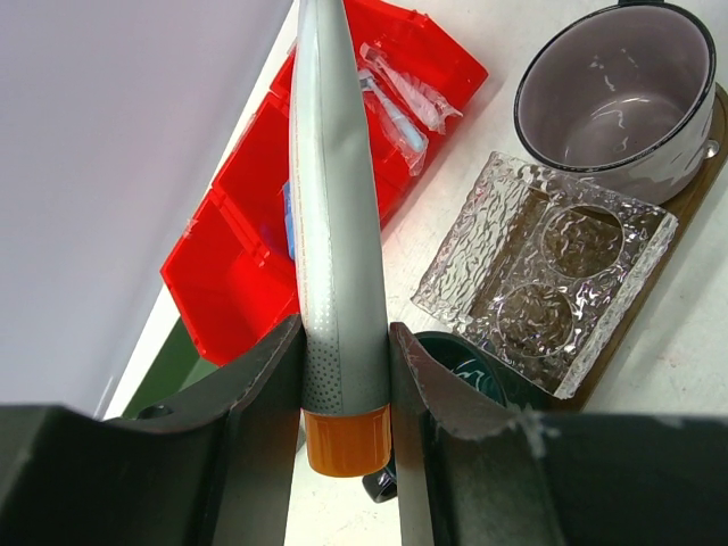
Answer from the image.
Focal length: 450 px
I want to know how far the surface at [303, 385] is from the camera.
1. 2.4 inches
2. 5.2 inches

2.

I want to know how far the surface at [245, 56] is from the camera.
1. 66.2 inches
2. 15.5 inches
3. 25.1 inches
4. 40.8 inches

3.

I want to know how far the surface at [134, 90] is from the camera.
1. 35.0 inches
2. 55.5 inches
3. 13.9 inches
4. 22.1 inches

4.

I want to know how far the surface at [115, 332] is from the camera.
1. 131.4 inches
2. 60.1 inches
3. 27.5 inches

3.

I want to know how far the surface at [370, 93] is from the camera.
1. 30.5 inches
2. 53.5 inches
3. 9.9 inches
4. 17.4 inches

4.

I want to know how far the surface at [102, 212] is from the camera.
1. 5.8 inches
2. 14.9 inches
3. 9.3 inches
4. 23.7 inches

4.

